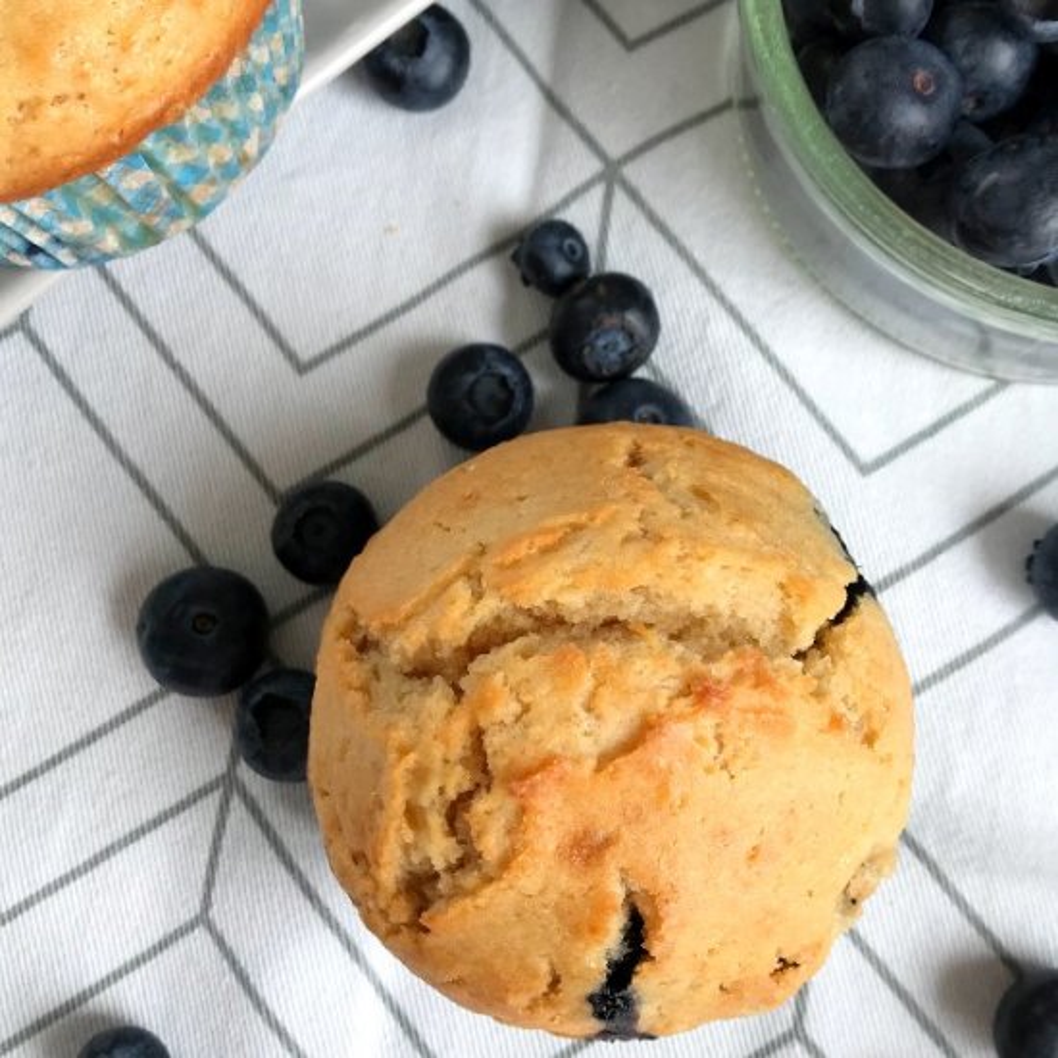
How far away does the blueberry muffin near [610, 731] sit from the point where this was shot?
248 mm
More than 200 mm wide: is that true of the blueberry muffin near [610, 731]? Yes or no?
no
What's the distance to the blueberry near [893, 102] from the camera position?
267 mm
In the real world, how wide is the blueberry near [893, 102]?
16 mm
